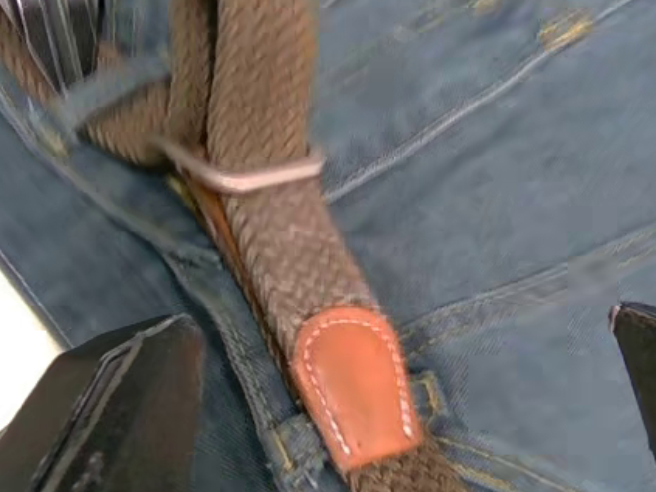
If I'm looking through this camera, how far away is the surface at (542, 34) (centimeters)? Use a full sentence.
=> From the lens, the surface at (542, 34) is about 23.2 cm away.
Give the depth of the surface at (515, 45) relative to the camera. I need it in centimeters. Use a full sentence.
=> The surface at (515, 45) sits 22.9 cm from the camera.
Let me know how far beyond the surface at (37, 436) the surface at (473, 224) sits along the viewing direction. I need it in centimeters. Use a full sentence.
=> The depth of the surface at (473, 224) minus the depth of the surface at (37, 436) comes out to 14.2 cm.
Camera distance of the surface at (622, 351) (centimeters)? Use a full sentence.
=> In camera coordinates, the surface at (622, 351) has a depth of 9.7 cm.
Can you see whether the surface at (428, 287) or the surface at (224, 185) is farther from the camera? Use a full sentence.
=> Between the surface at (428, 287) and the surface at (224, 185), the object deeper in the scene is the surface at (428, 287).
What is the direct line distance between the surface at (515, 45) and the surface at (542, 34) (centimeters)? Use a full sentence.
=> The segment joining the surface at (515, 45) and the surface at (542, 34) has a length of 1.2 cm.
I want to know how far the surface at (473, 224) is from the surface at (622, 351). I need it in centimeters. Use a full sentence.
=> The distance of the surface at (473, 224) from the surface at (622, 351) is about 11.2 cm.
